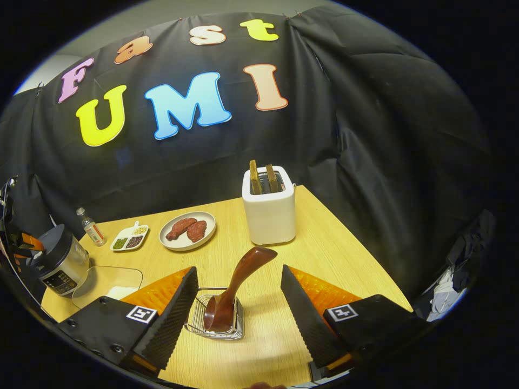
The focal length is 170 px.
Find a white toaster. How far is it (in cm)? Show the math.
Position in the image: (270, 207)
Opposite edges: (244, 209), (294, 201)
Apparent size = √((294 − 244)² + (209 − 201)²) = 51 px
Physical size ≈ 11.6 cm
Distance from the camera = focal length × physical size ÷ apparent size = 170 × 11.6 ÷ 51 = 38.7 cm
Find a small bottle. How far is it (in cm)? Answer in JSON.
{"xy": [94, 234], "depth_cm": 54.4}
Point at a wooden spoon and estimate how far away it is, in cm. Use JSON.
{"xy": [219, 307], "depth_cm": 19.3}
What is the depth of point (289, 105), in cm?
74.4
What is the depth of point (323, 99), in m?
0.68
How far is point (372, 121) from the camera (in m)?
0.52
